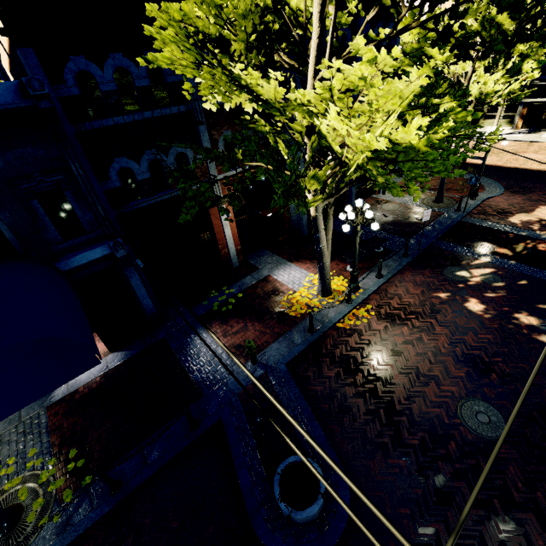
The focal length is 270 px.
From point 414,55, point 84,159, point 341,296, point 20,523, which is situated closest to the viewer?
point 414,55

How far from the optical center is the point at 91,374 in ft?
29.5

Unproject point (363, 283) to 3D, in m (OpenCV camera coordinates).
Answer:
(3.65, 0.43, 10.98)

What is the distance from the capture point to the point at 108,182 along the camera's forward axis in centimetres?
860

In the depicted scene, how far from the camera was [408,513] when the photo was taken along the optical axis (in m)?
5.43

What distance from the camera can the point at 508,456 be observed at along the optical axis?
19.6 feet

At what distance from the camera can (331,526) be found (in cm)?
529

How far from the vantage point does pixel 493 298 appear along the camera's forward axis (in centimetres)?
971

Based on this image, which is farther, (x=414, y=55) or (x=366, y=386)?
(x=366, y=386)

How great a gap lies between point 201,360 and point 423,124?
845 cm

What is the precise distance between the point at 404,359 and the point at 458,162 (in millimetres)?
5637

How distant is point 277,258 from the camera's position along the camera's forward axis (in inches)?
521

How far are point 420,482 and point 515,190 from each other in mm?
18206

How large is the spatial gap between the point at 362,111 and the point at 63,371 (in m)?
7.21

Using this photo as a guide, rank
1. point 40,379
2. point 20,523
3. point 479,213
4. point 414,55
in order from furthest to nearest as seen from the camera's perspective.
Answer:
point 479,213 → point 20,523 → point 414,55 → point 40,379

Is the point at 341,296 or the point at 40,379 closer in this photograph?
the point at 40,379

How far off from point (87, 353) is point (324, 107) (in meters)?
6.42

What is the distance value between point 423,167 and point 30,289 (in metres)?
8.62

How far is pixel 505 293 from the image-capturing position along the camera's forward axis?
32.2 ft

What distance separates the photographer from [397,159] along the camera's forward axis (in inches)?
222

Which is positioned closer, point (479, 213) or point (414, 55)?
point (414, 55)

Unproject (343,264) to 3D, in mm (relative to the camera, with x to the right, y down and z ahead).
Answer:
(3162, -402, 12266)

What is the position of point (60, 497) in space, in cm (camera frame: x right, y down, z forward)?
(-489, 517, 628)
